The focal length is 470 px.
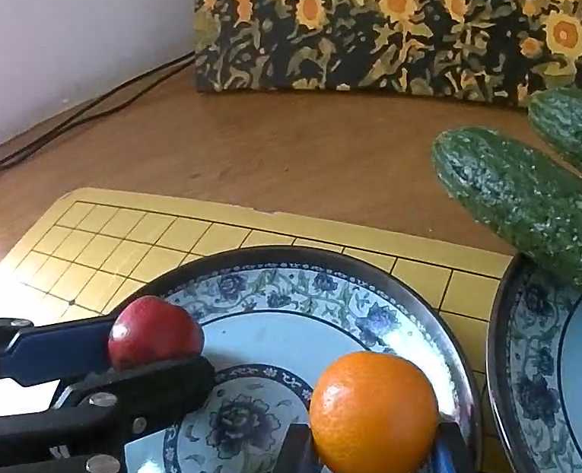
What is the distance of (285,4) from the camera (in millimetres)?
317

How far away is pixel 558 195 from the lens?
128 millimetres

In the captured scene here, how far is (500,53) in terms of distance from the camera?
26.7cm

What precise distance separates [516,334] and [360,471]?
7.2cm

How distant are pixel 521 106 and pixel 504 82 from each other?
0.77 inches

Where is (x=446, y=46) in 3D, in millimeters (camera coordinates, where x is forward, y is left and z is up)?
(281, -96, 130)

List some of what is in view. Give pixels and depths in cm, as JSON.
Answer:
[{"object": "apple", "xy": [153, 329], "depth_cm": 14.5}, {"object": "orange", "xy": [373, 419], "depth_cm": 10.0}]

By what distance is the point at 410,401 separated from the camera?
102 mm

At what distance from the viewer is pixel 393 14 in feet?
0.943

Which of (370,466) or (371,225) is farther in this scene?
(371,225)

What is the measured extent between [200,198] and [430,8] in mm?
190

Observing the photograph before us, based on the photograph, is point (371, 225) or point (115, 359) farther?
point (371, 225)

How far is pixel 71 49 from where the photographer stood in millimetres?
418

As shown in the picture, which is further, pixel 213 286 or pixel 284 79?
pixel 284 79

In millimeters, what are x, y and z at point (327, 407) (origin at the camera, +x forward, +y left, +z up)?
(106, -8, -41)

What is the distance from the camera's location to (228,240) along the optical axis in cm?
22.0

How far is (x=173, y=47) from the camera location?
0.435 m

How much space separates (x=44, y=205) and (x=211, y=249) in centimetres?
17.1
